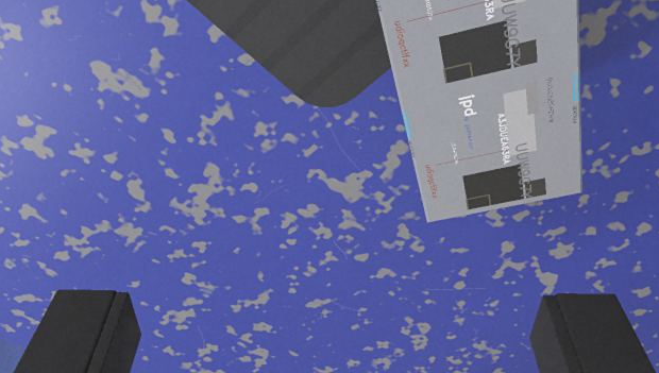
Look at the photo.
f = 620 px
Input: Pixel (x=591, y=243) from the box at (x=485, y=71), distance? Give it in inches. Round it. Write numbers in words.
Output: Seven inches.
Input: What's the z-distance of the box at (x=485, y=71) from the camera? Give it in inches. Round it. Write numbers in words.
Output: Seven inches.
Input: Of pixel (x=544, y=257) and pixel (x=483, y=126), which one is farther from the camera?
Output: Pixel (x=544, y=257).
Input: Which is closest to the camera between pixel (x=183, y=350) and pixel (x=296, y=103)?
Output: Pixel (x=296, y=103).
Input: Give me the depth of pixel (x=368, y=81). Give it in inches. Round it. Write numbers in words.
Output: Ten inches.
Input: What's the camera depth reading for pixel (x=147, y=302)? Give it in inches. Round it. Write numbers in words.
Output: Thirteen inches.
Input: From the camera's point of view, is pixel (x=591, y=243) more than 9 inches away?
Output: Yep.
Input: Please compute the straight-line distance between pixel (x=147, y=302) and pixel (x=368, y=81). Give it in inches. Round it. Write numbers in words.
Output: Seven inches.
